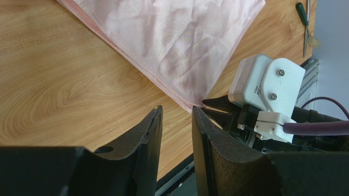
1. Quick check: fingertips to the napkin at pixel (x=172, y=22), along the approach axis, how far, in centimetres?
~14.7 centimetres.
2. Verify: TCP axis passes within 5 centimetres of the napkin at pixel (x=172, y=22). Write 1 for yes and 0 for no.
1
